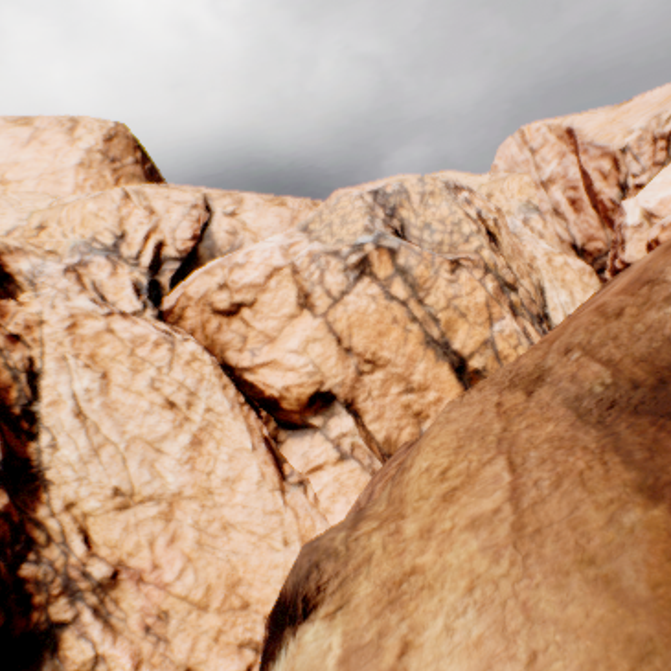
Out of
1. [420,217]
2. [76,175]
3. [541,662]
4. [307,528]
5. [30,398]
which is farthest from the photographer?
[76,175]

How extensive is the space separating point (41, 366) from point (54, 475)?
4.45m

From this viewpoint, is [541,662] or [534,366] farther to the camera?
[534,366]

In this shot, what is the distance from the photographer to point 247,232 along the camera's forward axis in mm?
36757

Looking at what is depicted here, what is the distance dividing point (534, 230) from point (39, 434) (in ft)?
120

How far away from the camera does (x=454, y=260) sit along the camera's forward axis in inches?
1322

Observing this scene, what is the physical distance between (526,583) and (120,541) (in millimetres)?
23141

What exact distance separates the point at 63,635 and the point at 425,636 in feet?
73.9

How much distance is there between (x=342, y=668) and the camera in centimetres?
286

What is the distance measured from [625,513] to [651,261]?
12.5 ft

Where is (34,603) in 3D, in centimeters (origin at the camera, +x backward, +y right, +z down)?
(-2059, -959, 880)

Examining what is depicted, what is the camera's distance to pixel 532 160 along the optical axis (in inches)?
1906

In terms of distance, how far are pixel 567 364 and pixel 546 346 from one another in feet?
1.69

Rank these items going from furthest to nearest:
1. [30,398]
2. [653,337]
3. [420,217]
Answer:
[420,217], [30,398], [653,337]

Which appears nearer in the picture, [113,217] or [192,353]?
[192,353]

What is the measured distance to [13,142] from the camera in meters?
60.8

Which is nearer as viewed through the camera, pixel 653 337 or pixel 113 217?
pixel 653 337

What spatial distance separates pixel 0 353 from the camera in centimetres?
2427

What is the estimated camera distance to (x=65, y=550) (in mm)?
21952

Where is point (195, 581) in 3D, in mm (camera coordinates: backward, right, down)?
(-23327, -5190, 9511)

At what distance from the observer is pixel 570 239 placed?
4533 cm

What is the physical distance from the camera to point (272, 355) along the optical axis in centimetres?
3069

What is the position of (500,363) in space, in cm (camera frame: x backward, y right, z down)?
(-3267, 959, 160)
